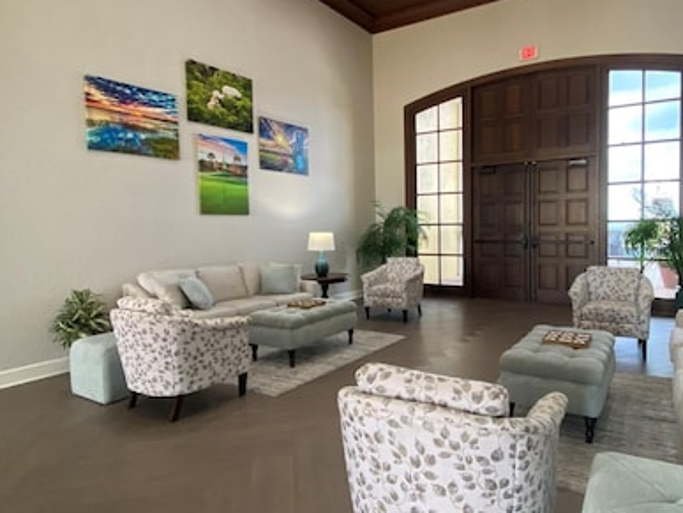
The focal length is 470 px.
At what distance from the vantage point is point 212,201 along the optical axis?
5.92m

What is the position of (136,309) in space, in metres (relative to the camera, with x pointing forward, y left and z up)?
(3.35, 1.34, -0.35)

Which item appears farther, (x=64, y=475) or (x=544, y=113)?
(x=544, y=113)

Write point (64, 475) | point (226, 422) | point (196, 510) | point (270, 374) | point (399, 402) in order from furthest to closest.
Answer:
point (270, 374) → point (226, 422) → point (64, 475) → point (196, 510) → point (399, 402)

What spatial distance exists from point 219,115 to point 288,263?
2.17 metres

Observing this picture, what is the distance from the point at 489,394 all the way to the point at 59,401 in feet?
11.8

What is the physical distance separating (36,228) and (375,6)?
624 cm

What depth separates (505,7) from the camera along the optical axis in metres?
7.06

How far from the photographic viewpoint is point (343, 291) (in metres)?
8.03

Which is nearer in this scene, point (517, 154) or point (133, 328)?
point (133, 328)

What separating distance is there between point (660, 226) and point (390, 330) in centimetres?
378

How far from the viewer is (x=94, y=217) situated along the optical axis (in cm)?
482

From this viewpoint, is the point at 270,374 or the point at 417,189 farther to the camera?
the point at 417,189

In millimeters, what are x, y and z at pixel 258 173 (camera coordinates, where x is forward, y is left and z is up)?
(6529, 1069, 1144)

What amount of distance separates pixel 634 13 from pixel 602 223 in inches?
116

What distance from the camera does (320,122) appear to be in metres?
7.53

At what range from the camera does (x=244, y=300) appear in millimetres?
5558

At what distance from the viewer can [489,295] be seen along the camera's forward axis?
7.71m

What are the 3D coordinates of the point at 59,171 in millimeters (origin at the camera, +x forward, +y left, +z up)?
(4562, 2489, 777)

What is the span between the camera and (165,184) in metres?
5.42

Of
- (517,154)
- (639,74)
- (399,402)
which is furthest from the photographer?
(517,154)

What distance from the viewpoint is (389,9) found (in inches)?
315

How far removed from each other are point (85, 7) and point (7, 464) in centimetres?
400
